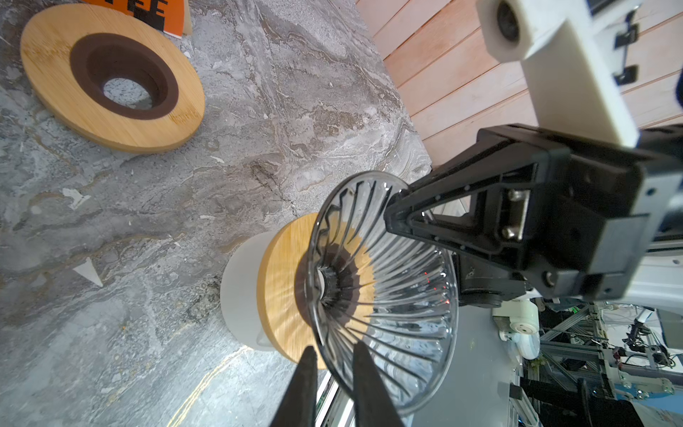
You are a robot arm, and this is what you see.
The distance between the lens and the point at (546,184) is 11.6 centimetres.
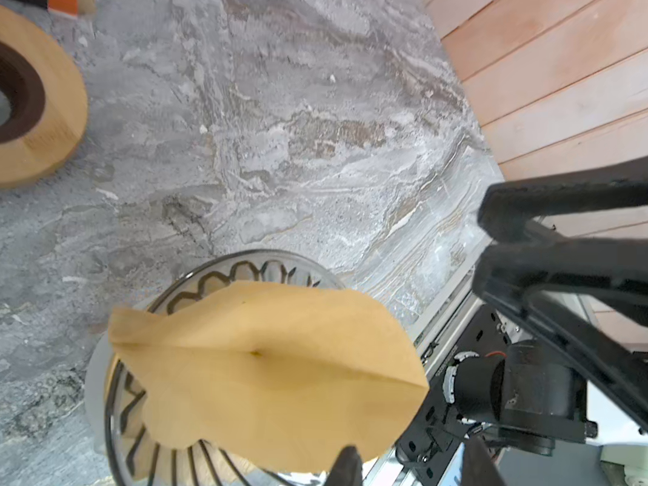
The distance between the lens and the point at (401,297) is 42.3 centimetres.
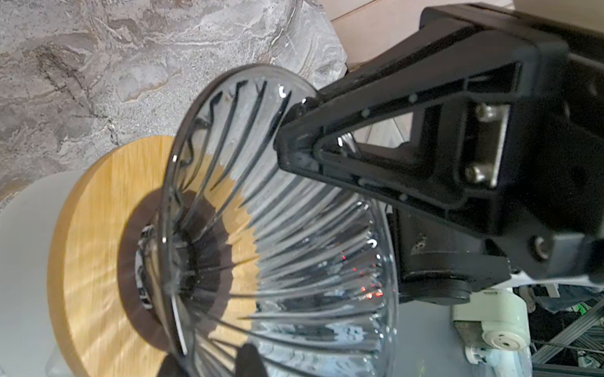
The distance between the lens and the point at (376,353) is 17.0 centimetres.
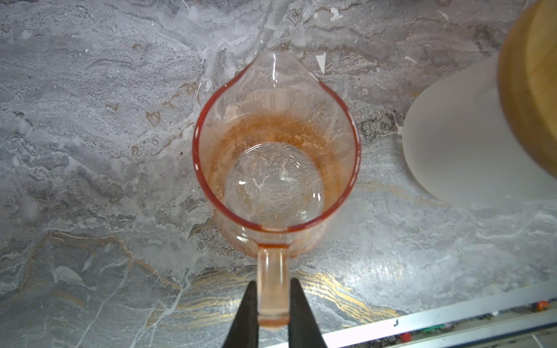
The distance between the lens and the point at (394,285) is 16.3 centimetres.
